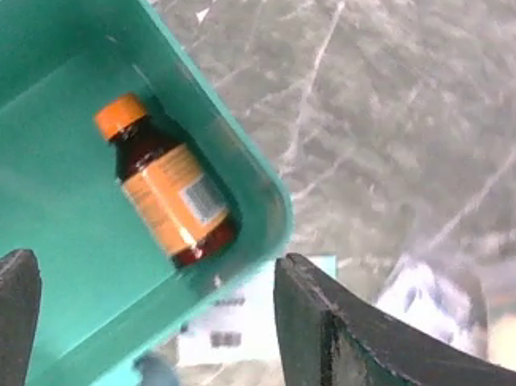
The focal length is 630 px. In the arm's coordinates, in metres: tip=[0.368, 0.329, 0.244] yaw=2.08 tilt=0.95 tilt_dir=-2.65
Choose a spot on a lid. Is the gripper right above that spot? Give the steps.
Lid: pixel (124, 111)
Going straight down, the gripper lands at: (163, 240)
Gap right in the image ≈ -0.022 m
Gap up in the image ≈ 0.071 m
Image right, in the arm's axes = (cos(yaw), sin(yaw)) = (cos(2.08), sin(2.08)) = (-0.487, 0.873)
Image up, in the arm's axes = (-sin(yaw), cos(yaw)) = (-0.873, -0.487)
Move = gap right × image right + gap up × image up = -0.022 × (-0.487, 0.873) + 0.071 × (-0.873, -0.487) = (-0.051, -0.054) m
Target = tip + move = (0.368, 0.329) + (-0.051, -0.054) = (0.317, 0.275) m
Length of the move = √((-0.051)² + (-0.054)²) = 0.074 m
Lined up (within 0.02 m)? 0.074 ≥ 0.02, so no
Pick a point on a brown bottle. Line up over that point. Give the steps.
Brown bottle: pixel (180, 204)
Going straight down, the gripper lands at: (163, 240)
Gap right in the image ≈ 0.009 m
Gap up in the image ≈ 0.020 m
Image right, in the arm's axes = (cos(yaw), sin(yaw)) = (cos(2.08), sin(2.08)) = (-0.487, 0.873)
Image up, in the arm's axes = (-sin(yaw), cos(yaw)) = (-0.873, -0.487)
Move = gap right × image right + gap up × image up = 0.009 × (-0.487, 0.873) + 0.020 × (-0.873, -0.487) = (-0.022, -0.002) m
Target = tip + move = (0.368, 0.329) + (-0.022, -0.002) = (0.346, 0.327) m
Length of the move = √((-0.022)² + (-0.002)²) = 0.022 m
Lined up before moving (within 0.02 m)? 0.022 ≥ 0.02, so no
